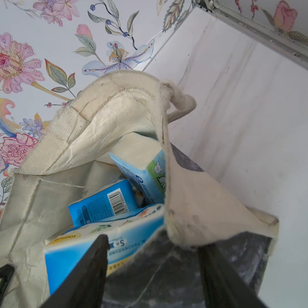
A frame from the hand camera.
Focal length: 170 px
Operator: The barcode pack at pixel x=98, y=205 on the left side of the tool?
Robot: Yes.
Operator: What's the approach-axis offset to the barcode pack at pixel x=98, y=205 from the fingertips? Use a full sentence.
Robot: For the fingertips to be even with the barcode pack at pixel x=98, y=205, the arm must advance 123 mm.
